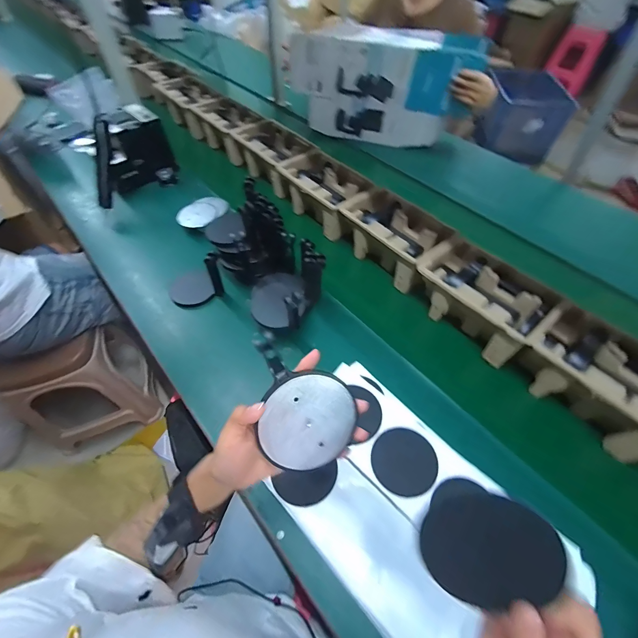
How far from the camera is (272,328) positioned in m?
0.579

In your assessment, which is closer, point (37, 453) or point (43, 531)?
point (43, 531)

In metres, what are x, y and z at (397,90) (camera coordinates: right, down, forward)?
(0.239, -0.701, 0.965)

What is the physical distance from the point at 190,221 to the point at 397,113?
74.1 centimetres

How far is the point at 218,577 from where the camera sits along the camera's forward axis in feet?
1.632

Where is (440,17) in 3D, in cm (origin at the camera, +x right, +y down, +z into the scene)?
(45.2, -111.6, 116.7)

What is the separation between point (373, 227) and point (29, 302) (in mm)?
855

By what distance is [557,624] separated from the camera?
221 millimetres

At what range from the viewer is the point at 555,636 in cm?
22.0

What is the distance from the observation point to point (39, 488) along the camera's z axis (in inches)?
26.92

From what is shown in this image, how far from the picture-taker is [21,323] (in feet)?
2.562

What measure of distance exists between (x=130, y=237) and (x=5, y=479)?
23.46 inches

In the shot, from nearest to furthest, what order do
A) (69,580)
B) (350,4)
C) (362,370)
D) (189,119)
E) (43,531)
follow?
(69,580), (362,370), (43,531), (189,119), (350,4)

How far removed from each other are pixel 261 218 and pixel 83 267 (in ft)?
2.091

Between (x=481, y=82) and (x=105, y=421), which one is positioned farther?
(x=105, y=421)

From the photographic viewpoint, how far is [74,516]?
2.354 ft

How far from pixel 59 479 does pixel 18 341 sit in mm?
385

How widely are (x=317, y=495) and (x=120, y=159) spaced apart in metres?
0.925

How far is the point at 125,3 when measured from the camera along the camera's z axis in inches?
72.97

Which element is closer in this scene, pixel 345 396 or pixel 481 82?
pixel 345 396

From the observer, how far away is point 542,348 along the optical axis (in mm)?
503

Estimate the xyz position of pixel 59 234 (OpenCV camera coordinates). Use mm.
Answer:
(-1097, -356, 1331)

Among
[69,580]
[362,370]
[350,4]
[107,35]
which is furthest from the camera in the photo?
[350,4]
